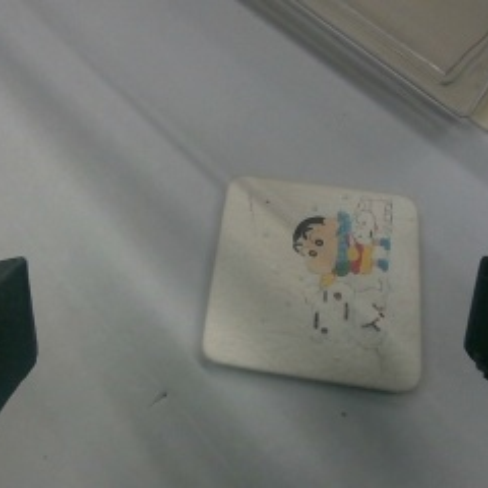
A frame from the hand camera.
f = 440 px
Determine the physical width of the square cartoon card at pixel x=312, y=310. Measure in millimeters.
about 59 mm
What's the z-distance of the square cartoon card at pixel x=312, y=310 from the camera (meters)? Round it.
about 0.12 m
